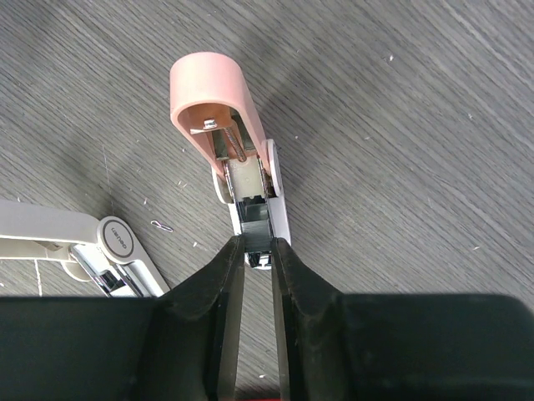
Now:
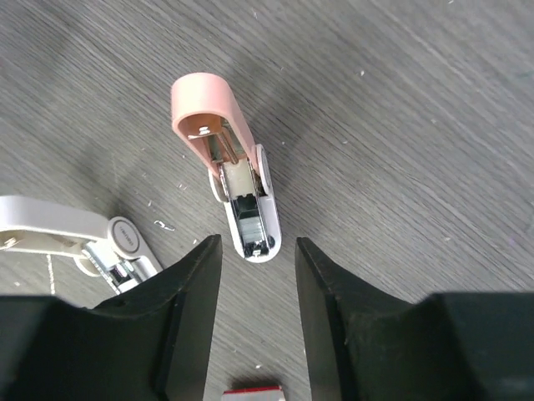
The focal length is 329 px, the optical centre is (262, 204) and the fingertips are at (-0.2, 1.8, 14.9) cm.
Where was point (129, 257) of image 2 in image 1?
[121, 262]
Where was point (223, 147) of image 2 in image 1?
[229, 142]
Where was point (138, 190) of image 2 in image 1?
[132, 186]
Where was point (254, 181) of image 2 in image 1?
[264, 182]
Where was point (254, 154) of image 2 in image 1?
[264, 150]
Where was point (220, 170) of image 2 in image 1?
[225, 169]
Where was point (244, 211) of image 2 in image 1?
[250, 214]
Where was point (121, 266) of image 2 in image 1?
[114, 269]
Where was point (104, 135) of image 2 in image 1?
[93, 124]
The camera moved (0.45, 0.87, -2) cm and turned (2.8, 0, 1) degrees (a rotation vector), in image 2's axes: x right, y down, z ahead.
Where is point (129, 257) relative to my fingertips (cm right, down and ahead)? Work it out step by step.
Same point in image 1: (121, 262)
Lens distortion: small
With the camera's turn undone = (121, 262) rotated by (-2.8, 0, -1) degrees = (121, 281)
Shift in y = 281 - 257 = 24 px
Pixels from centre = 281 - 204 = 77 px
Depth = (focal length * move down - pixels from centre * move ahead) / shift = (329 * 0.87 - 77 * (-2)) / 24 = (286.23 - (-154)) / 24 = 440.23 / 24 = 18.3 cm
Right of the camera = (x - centre x) * depth / focal length = (129 - 262) * 18.3 / 329 = -7.4 cm
Down from the camera = (y - centre y) * depth / focal length = (257 - 204) * 18.3 / 329 = 2.9 cm
From the fingertips = (right, down, depth) - fingertips = (-7.4, 2.9, 18.3) - (-0.2, 1.8, 14.9) = (-7.2, 1.1, 3.4) cm
Between the fingers? no
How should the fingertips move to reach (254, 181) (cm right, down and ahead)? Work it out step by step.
Same point in image 1: (264, 182)
Lens distortion: small
With the camera's turn undone = (264, 182) rotated by (-2.8, 0, -1) degrees = (264, 198)
Shift in y = 198 - 181 = 17 px
Pixels from centre = 198 - 204 = -6 px
Depth = (focal length * move down - pixels from centre * move ahead) / shift = (329 * 0.87 - (-6) * (-2)) / 17 = (286.23 - 12) / 17 = 274.23 / 17 = 16.1 cm
Right of the camera = (x - centre x) * depth / focal length = (254 - 262) * 16.1 / 329 = -0.4 cm
Down from the camera = (y - centre y) * depth / focal length = (181 - 204) * 16.1 / 329 = -1.1 cm
From the fingertips = (right, down, depth) - fingertips = (-0.4, -1.1, 16.1) - (-0.2, 1.8, 14.9) = (-0.2, -2.9, 1.2) cm
Between the fingers? no
